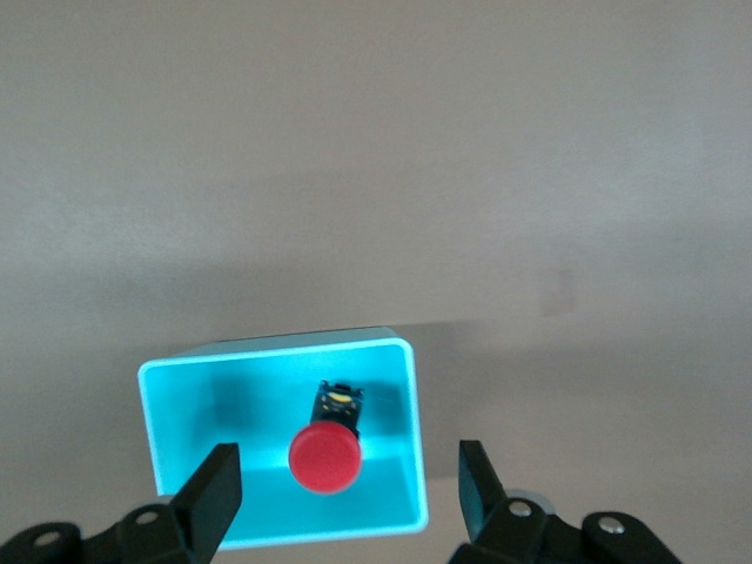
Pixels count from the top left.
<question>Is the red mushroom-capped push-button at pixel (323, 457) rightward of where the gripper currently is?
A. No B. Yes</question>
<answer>A</answer>
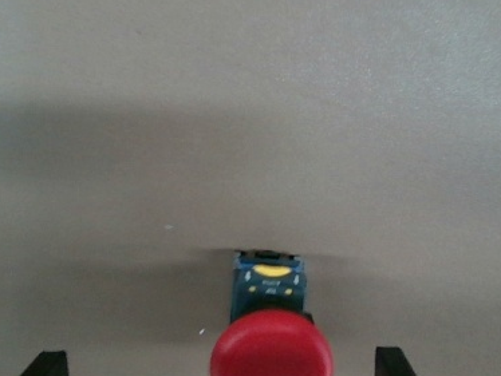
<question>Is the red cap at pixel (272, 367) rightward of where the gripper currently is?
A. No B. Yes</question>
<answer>B</answer>
